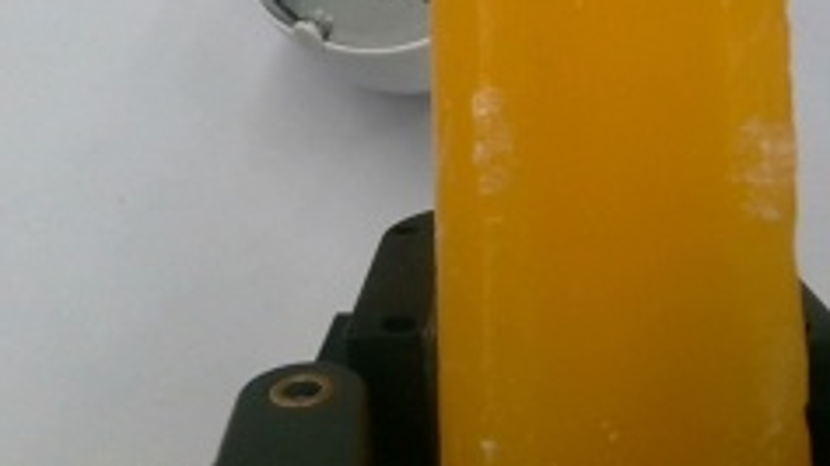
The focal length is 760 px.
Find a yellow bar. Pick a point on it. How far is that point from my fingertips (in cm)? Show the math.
Where the fingertips would meet: pixel (548, 261), depth ≈ 10.8 cm
Yellow bar: pixel (621, 320), depth ≈ 7.3 cm
Forward = object depth − fingertip depth = 7.3 − 10.8 = -3.5 cm
Right of the fingertips ≈ 0.5 cm
Down from the fingertips ≈ 0.7 cm
Total distance = √(forward² + right² + down²) = √((-3.5)² + 0.5² + 0.7²) = 3.6 cm
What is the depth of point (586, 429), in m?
0.072
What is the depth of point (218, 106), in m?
0.256
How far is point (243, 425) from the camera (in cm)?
7.1
